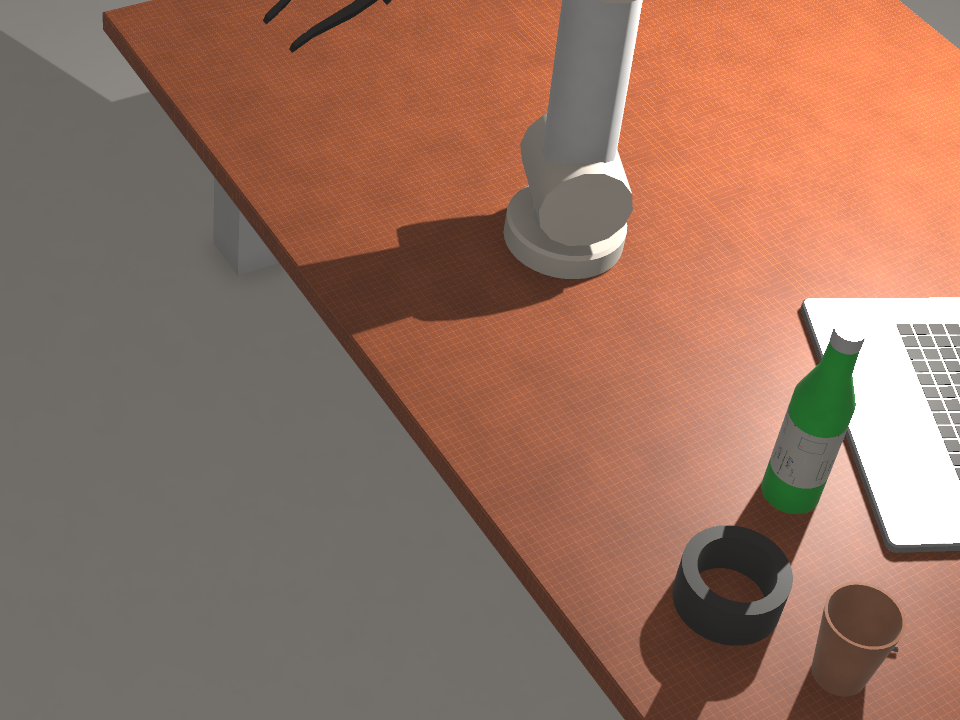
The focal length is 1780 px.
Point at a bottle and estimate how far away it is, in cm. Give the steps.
Location: (815, 425)
Edges: (789, 405), (847, 426)
Size in pixels = √((847 − 789)² + (426 − 405)²) = 62 px
Actual size ≈ 5.8 cm
Depth = focal length × actual size / size in pixels = 1780 × 5.8 / 62 = 166.5 cm
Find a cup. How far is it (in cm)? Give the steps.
Location: (861, 625)
Edges: (848, 695), (871, 585)
Size in pixels = √((871 − 848)² + (695 − 585)²) = 112 px
Actual size ≈ 10.4 cm
Depth = focal length × actual size / size in pixels = 1780 × 10.4 / 112 = 165.3 cm
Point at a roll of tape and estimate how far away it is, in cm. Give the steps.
Location: (722, 611)
Edges: (713, 641), (750, 530)
Size in pixels = √((750 − 713)² + (641 − 530)²) = 117 px
Actual size ≈ 11.4 cm
Depth = focal length × actual size / size in pixels = 1780 × 11.4 / 117 = 173.4 cm
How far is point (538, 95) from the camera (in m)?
2.21
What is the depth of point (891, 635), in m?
1.60
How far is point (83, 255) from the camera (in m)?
3.16
